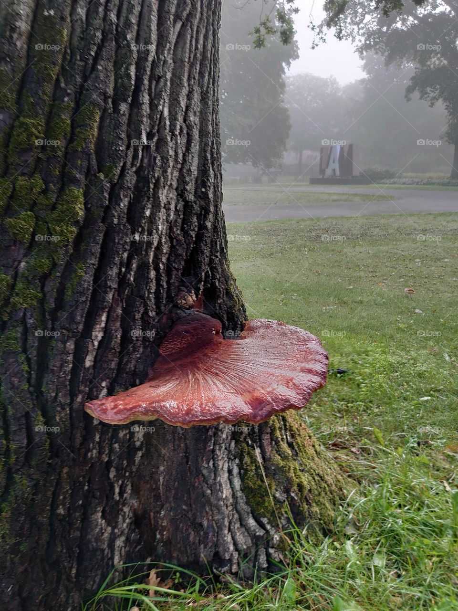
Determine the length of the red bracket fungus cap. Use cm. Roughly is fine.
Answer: 27 cm.
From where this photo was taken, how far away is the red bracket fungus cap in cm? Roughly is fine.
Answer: 50 cm.
